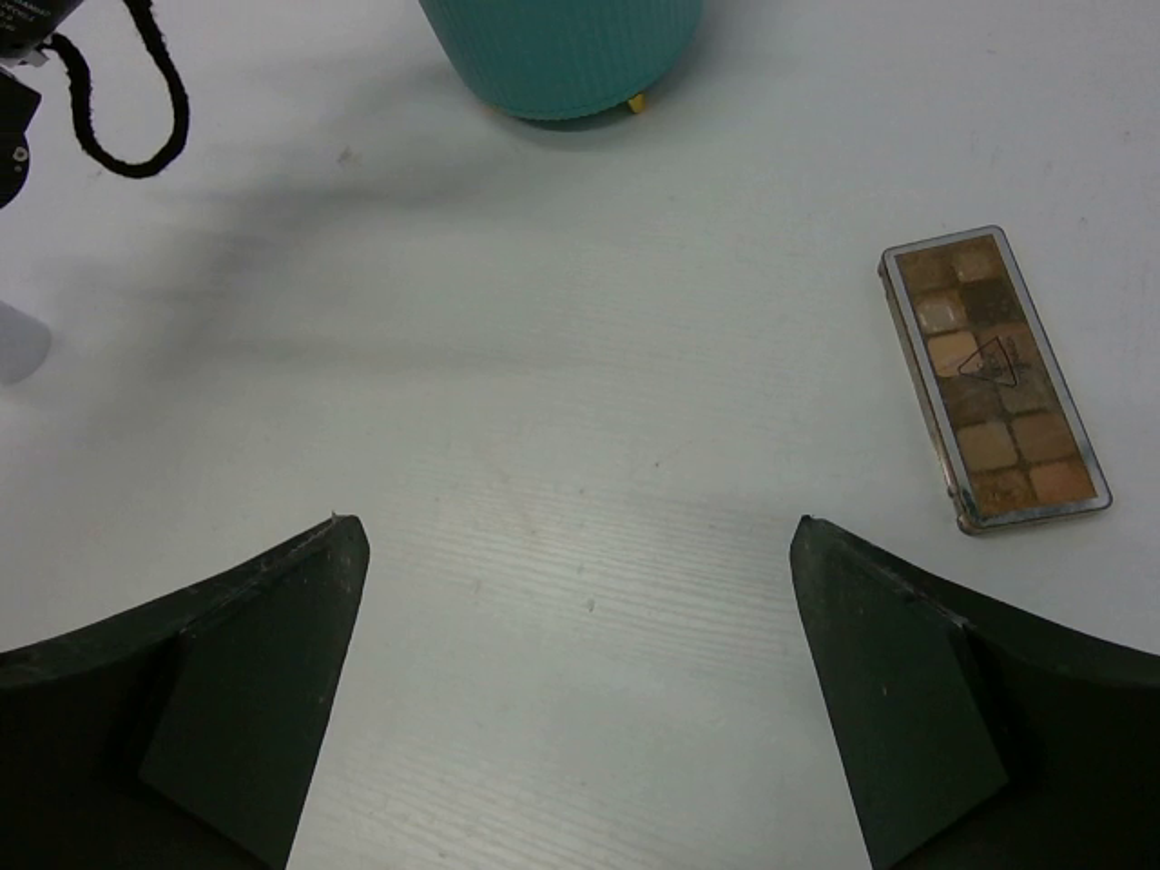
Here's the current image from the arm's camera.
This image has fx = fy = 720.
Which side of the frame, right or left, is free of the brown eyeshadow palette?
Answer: left
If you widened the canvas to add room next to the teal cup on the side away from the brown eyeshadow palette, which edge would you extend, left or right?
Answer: left
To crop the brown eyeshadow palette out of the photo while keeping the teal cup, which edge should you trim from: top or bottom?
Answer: bottom
